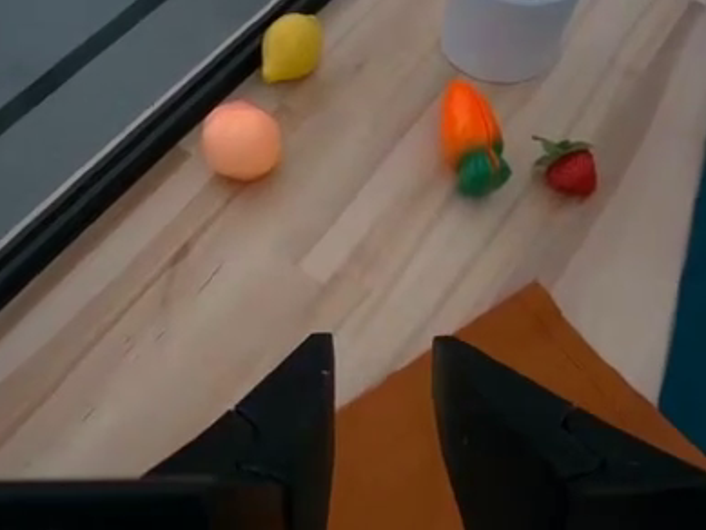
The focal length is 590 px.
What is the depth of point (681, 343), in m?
0.355
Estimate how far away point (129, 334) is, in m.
0.363
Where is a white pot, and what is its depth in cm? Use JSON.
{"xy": [503, 31], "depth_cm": 41.4}
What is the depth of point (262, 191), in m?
0.411
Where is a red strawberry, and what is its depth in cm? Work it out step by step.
Position in the image: (565, 162)
Endpoints: (536, 163), (596, 171)
Apparent size = √((596 − 536)² + (171 − 163)²) = 61 px
Actual size ≈ 4.0 cm
Depth = focal length × actual size ÷ apparent size = 590 × 4.0 ÷ 61 = 38.7 cm
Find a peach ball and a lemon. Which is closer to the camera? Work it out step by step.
Peach ball: at (242, 127), depth ≈ 38.5 cm
Lemon: at (294, 31), depth ≈ 43.3 cm
Comparison: 38.5 < 43.3
Closer to the camera: peach ball
